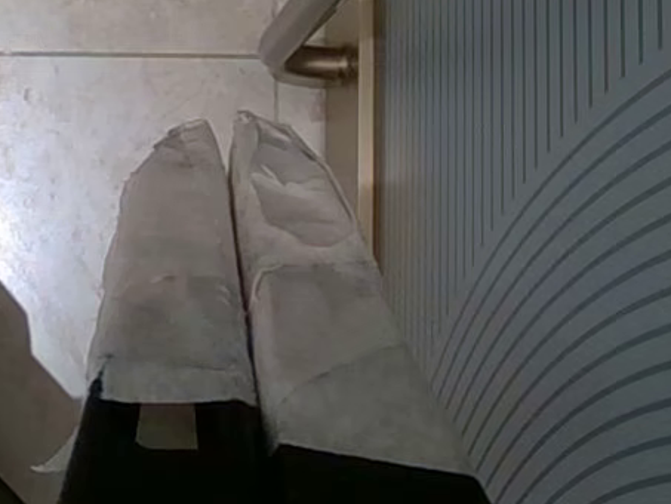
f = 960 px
The vector from the surface at (430, 103) to the surface at (541, 312) has a length of 0.170 m.
The surface at (430, 103) appears at a camera distance of 0.545 m.
The distance from the camera to the surface at (419, 220) is 0.567 m.
The actual distance between the surface at (34, 230) and the surface at (486, 80) is close to 0.373 m.
The vector from the surface at (631, 126) to the surface at (419, 220) has a length of 0.224 m.
